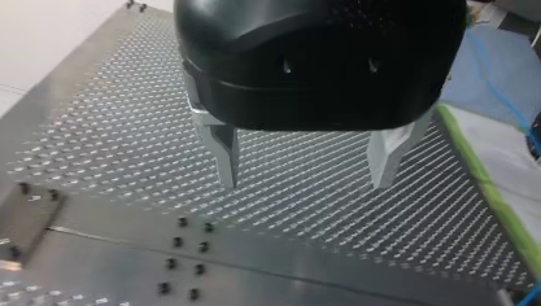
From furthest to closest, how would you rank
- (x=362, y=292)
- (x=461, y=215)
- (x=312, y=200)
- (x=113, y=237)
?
(x=461, y=215) > (x=312, y=200) > (x=362, y=292) > (x=113, y=237)

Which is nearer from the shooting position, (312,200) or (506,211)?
(312,200)

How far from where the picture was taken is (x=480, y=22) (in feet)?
5.360

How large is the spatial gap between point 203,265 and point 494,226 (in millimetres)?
515

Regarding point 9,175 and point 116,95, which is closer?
point 9,175

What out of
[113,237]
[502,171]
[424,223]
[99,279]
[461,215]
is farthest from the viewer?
[502,171]

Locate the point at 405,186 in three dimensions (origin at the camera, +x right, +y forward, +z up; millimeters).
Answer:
(233, 678, -57)

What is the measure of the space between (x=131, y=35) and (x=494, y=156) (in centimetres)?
84.6

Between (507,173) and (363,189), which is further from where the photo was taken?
(507,173)

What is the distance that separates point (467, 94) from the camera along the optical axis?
4.040 ft

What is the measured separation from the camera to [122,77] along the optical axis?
67.5 centimetres

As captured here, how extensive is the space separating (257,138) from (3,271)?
395 mm

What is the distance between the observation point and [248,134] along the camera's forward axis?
65.4 cm

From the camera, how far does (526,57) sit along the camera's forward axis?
140.6cm

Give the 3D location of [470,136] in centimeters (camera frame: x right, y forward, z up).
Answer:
(48.6, 95.9, 3.9)

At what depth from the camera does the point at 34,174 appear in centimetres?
44.7

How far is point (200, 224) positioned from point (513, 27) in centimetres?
162.7

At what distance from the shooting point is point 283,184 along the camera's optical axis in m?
0.575

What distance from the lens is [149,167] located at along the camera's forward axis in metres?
0.516

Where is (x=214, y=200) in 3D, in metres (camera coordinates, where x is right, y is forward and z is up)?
(-0.072, 0.504, -0.061)

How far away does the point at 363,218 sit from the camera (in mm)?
570

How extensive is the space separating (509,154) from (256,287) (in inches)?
32.03

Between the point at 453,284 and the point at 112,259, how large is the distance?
1.394 ft
